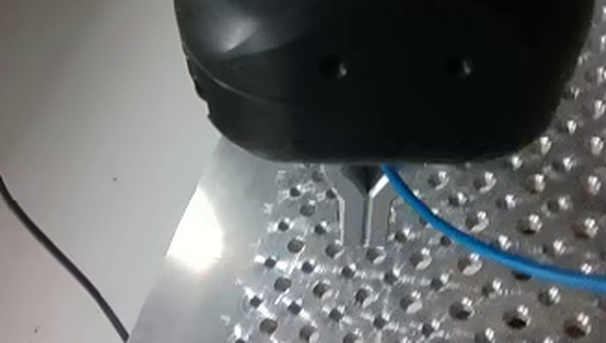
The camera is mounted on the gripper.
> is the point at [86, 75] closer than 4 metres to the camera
yes
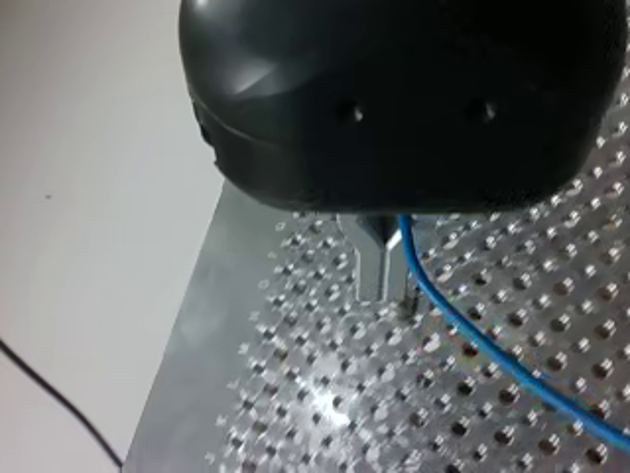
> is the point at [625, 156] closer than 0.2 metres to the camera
no
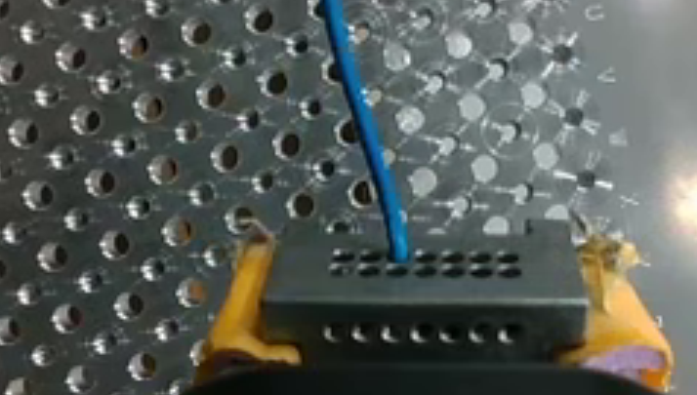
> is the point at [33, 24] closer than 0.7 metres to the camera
yes
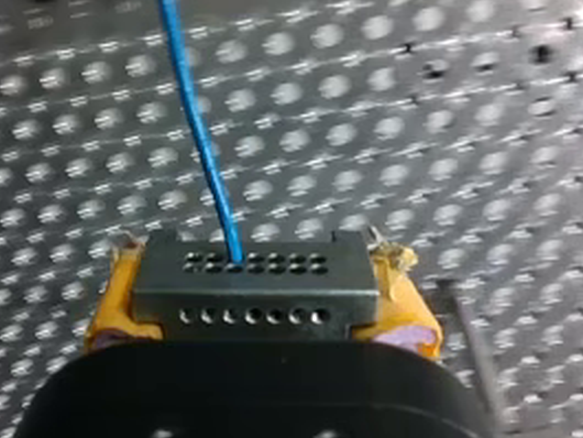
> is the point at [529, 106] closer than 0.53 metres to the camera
yes
